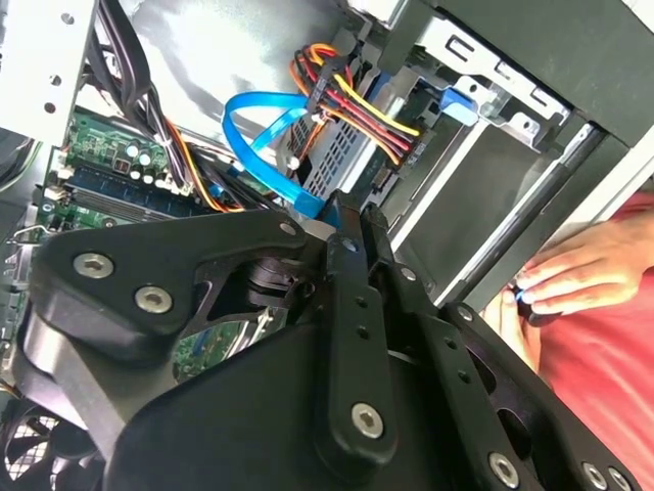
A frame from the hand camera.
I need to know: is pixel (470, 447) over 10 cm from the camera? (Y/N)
N
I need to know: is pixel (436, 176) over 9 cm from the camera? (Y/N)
Y
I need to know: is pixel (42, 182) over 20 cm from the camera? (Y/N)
Y
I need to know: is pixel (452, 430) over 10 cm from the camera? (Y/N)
N
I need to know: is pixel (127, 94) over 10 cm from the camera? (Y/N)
Y
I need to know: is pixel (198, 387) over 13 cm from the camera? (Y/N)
N
